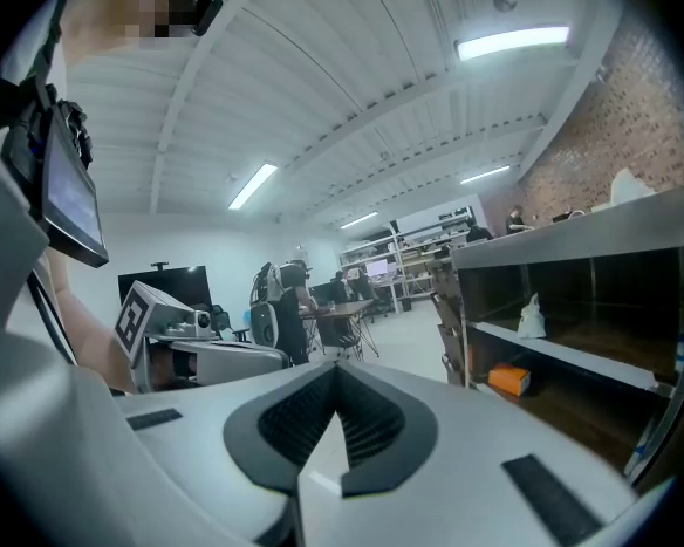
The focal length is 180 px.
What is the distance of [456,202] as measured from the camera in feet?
11.617

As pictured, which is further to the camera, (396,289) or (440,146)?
(396,289)

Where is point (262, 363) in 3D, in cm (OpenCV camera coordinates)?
(-6.7, 7.6, 13.3)

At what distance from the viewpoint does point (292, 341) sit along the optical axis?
148.3 centimetres

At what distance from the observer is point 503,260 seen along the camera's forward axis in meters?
0.393

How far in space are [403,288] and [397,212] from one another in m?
1.873

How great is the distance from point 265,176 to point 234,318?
7.815ft

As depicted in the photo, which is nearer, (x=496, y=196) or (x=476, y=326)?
(x=476, y=326)

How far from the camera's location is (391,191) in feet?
12.321

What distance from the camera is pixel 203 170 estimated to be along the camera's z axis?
175.9cm

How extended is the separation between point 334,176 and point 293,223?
1.624 metres

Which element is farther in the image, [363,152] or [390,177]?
[390,177]

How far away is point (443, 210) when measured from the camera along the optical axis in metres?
3.682

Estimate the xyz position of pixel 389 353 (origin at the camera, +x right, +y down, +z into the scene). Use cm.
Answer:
(58.1, 97.7, 202.2)

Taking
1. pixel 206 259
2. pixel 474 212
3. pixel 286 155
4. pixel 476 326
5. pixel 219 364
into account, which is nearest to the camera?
pixel 219 364

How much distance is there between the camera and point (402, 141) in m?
2.166

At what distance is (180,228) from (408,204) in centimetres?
470.8

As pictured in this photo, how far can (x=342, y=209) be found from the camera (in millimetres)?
4183

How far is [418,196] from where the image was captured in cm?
379.9

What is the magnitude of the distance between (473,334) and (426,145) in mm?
2973

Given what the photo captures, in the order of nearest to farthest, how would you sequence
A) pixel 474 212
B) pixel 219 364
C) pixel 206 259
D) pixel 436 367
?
pixel 219 364, pixel 436 367, pixel 206 259, pixel 474 212

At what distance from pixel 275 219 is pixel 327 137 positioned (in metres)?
2.297

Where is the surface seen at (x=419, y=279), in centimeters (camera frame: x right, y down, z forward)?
(165.9, 12.7, 358.5)
